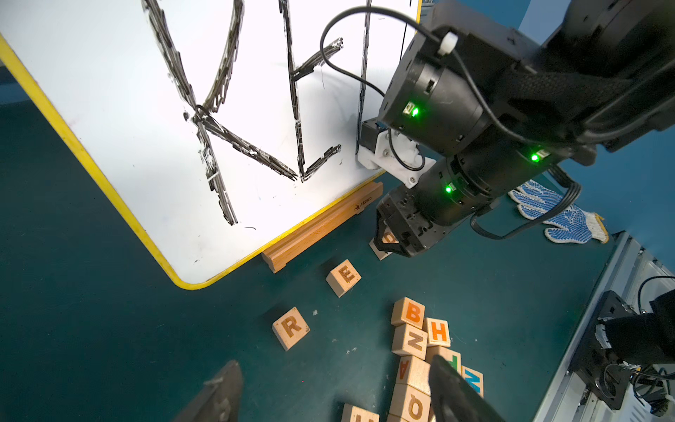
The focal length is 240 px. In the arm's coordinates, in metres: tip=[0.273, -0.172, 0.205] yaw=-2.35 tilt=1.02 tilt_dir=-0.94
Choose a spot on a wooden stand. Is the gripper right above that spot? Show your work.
Wooden stand: at (308, 235)
Where the gripper would land: (291, 366)
Error right in the image ≈ 0.003 m
Error up in the image ≈ 0.119 m
Image right, in the arm's axes = (cos(yaw), sin(yaw)) = (cos(-2.35), sin(-2.35)) = (-0.703, -0.711)
Image up, in the arm's axes = (-sin(yaw), cos(yaw)) = (0.711, -0.703)
Move = error right × image right + error up × image up = 0.003 × (-0.703, -0.711) + 0.119 × (0.711, -0.703) = (0.082, -0.086) m
Goal = tip + move = (0.273, -0.172) + (0.082, -0.086) = (0.355, -0.258) m
Distance to move = √(0.082² + (-0.086)²) = 0.119 m
Lined up (within 0.02 m)? 0.119 ≥ 0.02, so no
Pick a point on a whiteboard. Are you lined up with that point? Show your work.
Whiteboard: at (88, 49)
Where the gripper would land: (291, 366)
Error right in the image ≈ -0.133 m
Error up in the image ≈ 0.130 m
Image right, in the arm's axes = (cos(yaw), sin(yaw)) = (cos(-2.35), sin(-2.35)) = (-0.703, -0.711)
Image up, in the arm's axes = (-sin(yaw), cos(yaw)) = (0.711, -0.703)
Move = error right × image right + error up × image up = -0.133 × (-0.703, -0.711) + 0.130 × (0.711, -0.703) = (0.186, 0.003) m
Goal = tip + move = (0.273, -0.172) + (0.186, 0.003) = (0.459, -0.169) m
Distance to move = √(0.186² + 0.003²) = 0.186 m
Lined up (within 0.02 m)? 0.186 ≥ 0.02, so no
